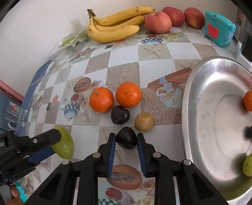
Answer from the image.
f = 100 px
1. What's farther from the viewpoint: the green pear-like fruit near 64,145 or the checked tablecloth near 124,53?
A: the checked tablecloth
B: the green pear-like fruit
A
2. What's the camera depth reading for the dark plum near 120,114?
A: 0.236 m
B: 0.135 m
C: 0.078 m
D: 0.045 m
B
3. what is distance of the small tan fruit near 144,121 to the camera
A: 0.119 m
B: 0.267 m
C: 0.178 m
A
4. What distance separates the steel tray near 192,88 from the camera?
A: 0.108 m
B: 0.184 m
A
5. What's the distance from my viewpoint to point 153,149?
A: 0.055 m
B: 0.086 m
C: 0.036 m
B
